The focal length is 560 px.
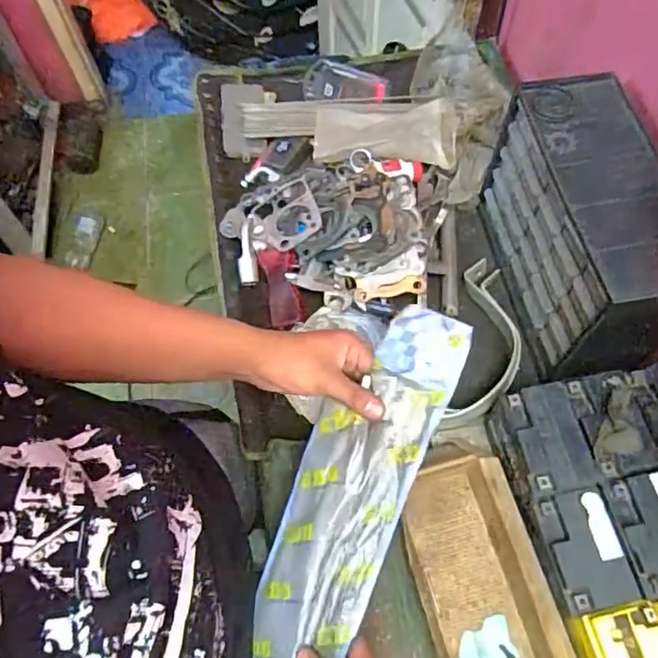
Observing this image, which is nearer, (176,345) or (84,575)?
(84,575)

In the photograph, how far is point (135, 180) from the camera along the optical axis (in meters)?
1.756

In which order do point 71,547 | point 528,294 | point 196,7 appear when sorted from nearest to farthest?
point 71,547, point 528,294, point 196,7

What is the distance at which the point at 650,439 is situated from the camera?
561 millimetres

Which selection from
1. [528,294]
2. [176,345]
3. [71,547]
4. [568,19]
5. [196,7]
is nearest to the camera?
[71,547]

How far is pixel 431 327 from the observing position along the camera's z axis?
50.5 centimetres

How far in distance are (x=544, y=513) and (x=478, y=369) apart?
0.211 m

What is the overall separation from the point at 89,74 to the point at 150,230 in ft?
1.770

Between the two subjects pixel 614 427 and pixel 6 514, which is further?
pixel 614 427

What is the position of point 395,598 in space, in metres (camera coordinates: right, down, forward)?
(0.072, 0.289, 0.587)

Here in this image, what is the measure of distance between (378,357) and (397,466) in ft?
0.329

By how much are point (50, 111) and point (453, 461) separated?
162.7cm

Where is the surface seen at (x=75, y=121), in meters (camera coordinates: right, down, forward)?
(-0.794, -0.650, 1.787)

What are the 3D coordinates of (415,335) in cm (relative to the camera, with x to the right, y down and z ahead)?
(8.0, 0.6, 50.9)

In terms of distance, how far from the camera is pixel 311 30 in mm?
1958

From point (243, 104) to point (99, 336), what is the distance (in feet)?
1.758

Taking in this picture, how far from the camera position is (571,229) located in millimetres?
575

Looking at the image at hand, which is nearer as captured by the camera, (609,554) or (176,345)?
(176,345)

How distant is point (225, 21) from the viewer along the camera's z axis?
1.992 meters

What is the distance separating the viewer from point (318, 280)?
0.737 meters

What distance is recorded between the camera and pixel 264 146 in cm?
85.4

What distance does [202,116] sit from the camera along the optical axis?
0.917m

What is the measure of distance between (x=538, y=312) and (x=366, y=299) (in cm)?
21.8
